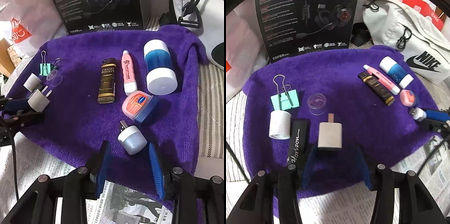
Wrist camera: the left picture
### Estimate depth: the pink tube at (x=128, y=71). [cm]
17.8

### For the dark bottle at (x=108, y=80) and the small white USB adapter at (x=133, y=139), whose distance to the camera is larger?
dark bottle

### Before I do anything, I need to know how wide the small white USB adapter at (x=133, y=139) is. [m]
0.022

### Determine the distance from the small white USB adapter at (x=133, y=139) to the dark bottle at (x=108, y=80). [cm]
9.4

